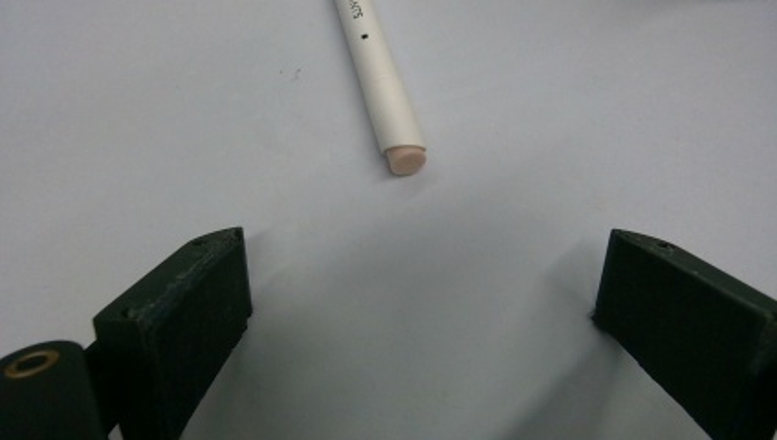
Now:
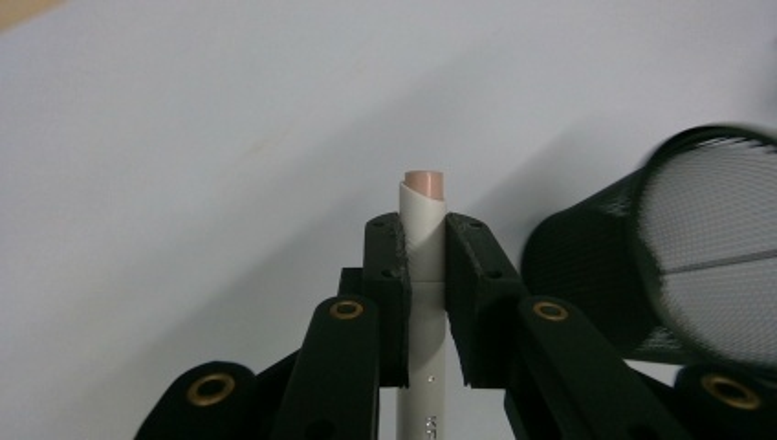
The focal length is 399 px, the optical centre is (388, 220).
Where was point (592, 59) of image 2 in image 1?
out of view
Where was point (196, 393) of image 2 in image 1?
on the gripper
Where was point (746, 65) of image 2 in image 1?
out of view
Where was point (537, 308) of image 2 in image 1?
on the gripper
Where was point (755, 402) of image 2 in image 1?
on the gripper
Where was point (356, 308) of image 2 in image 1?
on the gripper
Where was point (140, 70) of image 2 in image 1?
out of view
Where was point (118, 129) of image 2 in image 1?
out of view
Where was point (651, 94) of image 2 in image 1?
out of view
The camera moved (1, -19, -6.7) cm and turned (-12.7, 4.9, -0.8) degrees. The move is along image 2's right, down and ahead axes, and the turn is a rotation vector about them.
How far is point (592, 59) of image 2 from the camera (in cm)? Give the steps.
In image 1: out of view, so can't triangulate
Estimated depth ≈ 26.0 cm
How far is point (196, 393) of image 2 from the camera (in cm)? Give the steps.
In image 1: it moves with the camera, so can't triangulate
Estimated depth ≈ 5.7 cm
